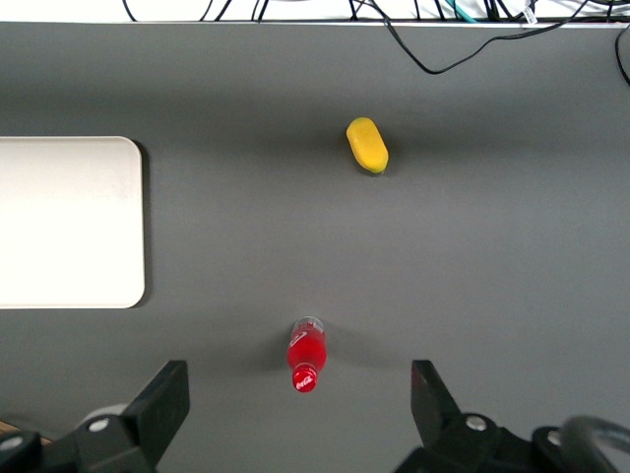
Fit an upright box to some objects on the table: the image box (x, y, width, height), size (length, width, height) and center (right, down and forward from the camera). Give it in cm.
- red soda bottle: [287, 316, 40, 77]; [4.7, 4.5, 18.2]; [-0.9, 14.6, 51.2] cm

